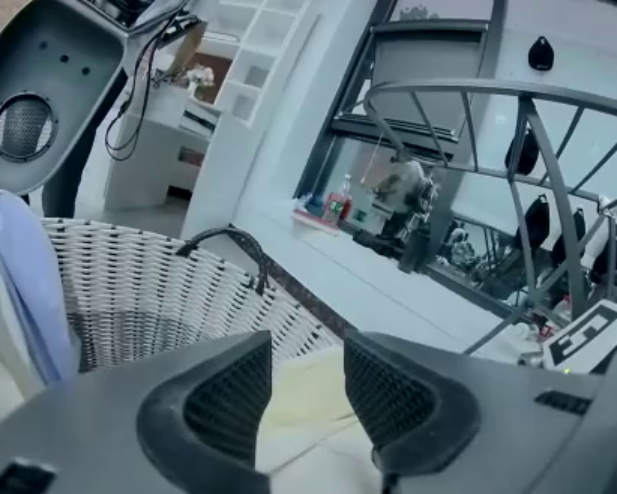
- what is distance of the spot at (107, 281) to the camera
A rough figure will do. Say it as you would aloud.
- twenty-seven centimetres
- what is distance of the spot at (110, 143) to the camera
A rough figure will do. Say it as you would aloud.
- ninety-three centimetres
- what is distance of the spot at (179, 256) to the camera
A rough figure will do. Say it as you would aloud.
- thirty-one centimetres
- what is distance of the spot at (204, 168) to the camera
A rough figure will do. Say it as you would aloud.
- ninety-six centimetres
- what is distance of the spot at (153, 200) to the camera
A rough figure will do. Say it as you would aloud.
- one hundred forty-five centimetres
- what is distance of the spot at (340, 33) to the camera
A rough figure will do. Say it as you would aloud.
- one hundred thirteen centimetres
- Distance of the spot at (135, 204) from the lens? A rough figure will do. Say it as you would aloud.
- one hundred twenty-nine centimetres
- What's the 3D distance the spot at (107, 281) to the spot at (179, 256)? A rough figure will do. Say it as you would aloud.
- twelve centimetres
